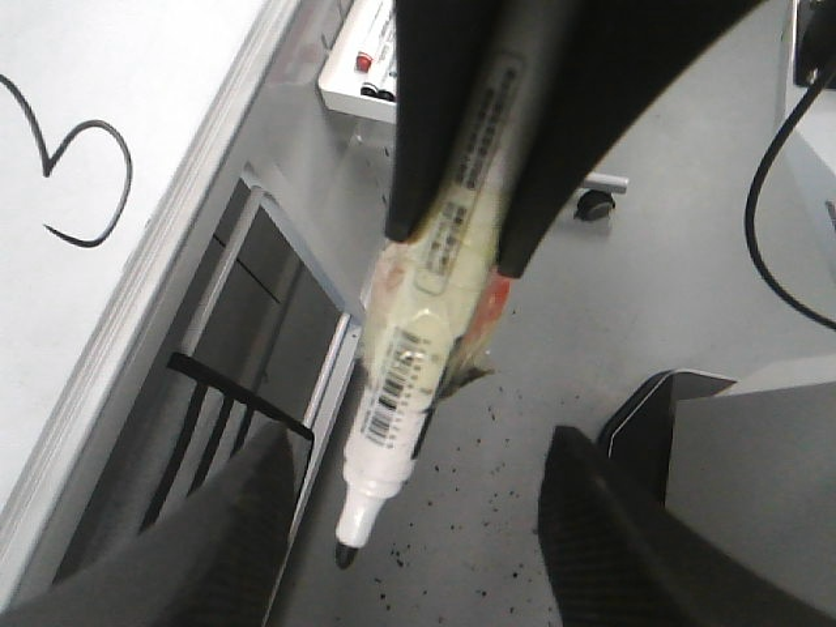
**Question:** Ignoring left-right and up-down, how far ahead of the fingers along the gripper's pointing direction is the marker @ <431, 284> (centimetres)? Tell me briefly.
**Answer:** 1.1 cm more.

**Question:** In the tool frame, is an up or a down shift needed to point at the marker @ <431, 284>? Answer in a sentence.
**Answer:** Move the gripper up.

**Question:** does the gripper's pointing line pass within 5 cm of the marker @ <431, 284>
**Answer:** yep

